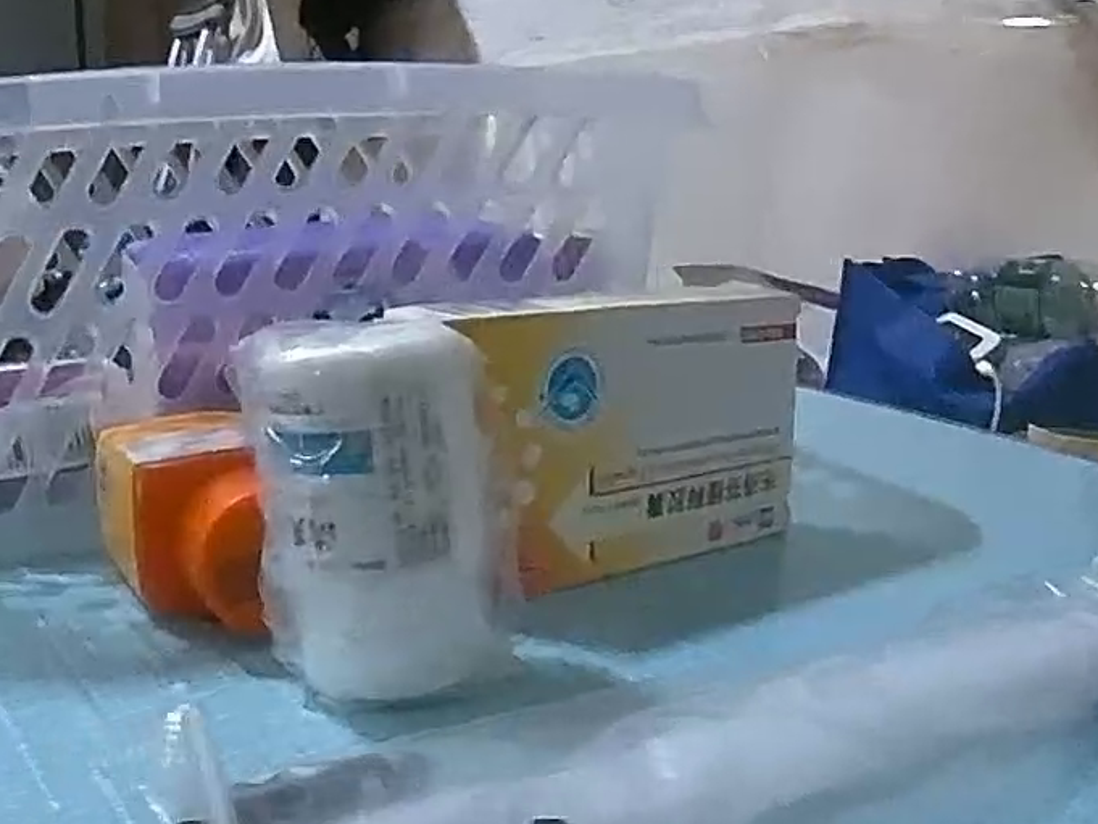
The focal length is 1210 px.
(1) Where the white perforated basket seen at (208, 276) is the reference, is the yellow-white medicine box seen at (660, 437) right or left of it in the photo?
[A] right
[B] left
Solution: [A]
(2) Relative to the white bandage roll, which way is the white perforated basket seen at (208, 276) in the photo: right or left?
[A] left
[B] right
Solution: [A]
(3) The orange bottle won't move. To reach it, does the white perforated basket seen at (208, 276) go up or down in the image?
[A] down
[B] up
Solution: [A]
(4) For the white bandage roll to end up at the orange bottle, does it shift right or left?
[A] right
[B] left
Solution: [B]
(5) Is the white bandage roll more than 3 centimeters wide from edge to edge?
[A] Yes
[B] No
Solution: [A]
